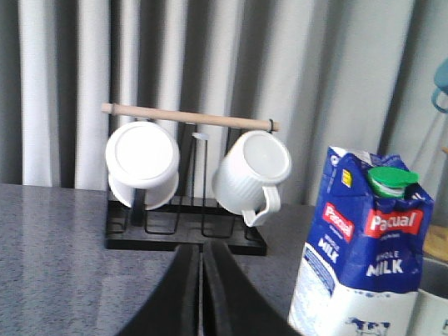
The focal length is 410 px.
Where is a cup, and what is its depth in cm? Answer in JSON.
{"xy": [256, 163], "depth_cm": 50.0}
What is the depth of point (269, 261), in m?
0.555
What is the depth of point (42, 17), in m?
0.601
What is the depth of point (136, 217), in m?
0.496
